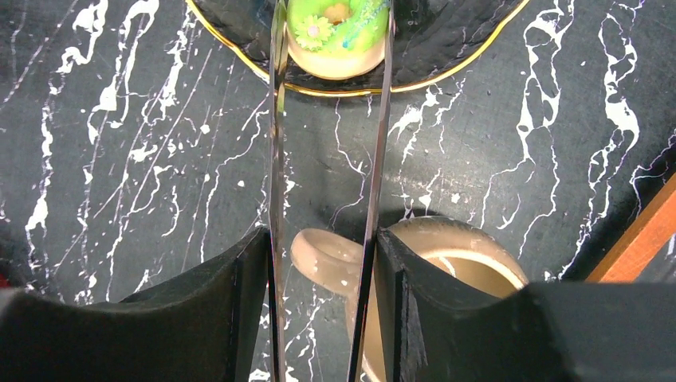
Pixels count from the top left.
> How far ahead, along the approach direction, is the green donut from the gripper fingers (millimeters)?
Around 107 mm forward.
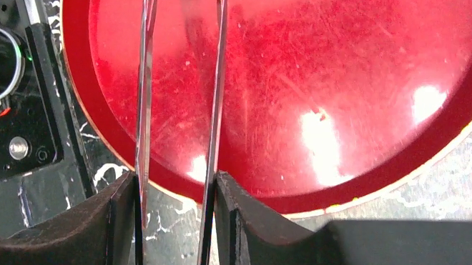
> How far ahead, along the approach direction, is the red tray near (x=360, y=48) from the gripper fingers (millimeters)?
Around 98 mm forward.
